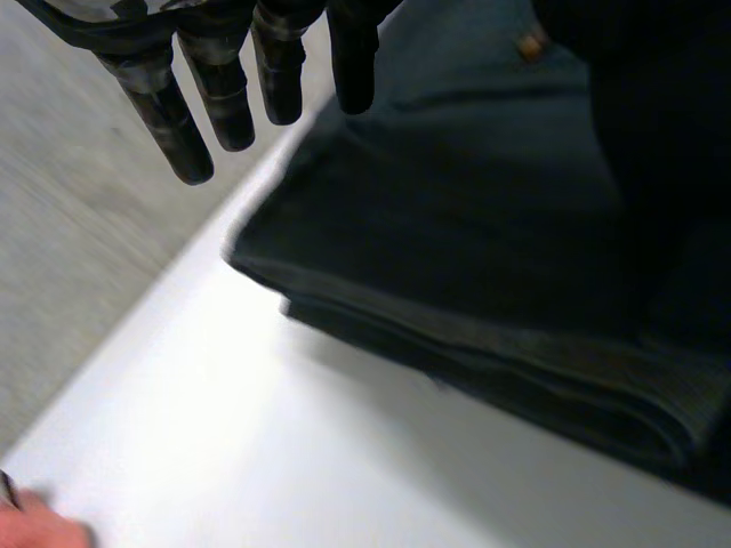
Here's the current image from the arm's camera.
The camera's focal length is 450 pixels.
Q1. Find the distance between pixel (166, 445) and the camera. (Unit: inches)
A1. 10.0 inches

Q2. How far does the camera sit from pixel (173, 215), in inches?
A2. 22.6 inches

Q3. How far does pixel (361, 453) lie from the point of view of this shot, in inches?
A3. 6.6 inches

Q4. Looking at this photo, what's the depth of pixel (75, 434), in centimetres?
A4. 37.1 centimetres

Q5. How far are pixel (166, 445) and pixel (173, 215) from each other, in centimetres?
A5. 39.0 centimetres

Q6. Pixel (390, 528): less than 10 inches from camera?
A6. yes

